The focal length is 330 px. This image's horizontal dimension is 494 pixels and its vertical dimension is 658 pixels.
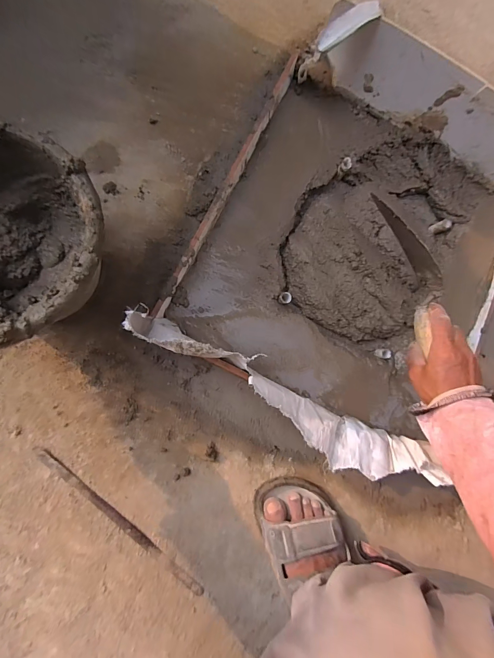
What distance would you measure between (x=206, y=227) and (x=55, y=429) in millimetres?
363

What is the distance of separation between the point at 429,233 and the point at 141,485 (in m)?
0.648

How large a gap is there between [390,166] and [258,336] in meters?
0.392

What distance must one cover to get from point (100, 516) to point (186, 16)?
782 millimetres

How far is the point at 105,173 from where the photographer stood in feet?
1.619

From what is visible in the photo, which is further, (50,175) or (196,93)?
(196,93)

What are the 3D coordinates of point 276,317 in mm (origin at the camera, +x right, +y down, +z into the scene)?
(48, -18, 528)

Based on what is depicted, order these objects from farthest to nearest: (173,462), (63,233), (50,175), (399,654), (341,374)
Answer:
(341,374)
(173,462)
(63,233)
(50,175)
(399,654)

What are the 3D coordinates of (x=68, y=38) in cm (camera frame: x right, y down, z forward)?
(-27.5, -45.0, 50.5)

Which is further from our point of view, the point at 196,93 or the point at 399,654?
the point at 196,93

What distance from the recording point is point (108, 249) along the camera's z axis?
0.486 metres

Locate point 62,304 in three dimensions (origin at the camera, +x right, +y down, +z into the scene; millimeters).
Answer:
(-183, -24, 324)

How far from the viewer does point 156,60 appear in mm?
520

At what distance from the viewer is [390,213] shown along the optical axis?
442 millimetres

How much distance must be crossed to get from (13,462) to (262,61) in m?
0.722

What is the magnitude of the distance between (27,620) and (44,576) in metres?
0.052

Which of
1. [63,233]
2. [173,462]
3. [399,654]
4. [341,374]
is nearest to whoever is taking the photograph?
[399,654]

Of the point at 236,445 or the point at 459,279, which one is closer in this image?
the point at 236,445

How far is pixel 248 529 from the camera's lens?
48.0 centimetres

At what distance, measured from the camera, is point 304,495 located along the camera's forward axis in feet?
1.567

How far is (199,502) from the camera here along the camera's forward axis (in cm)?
47.8

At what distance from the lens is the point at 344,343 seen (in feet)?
1.839

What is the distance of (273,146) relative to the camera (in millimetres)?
545
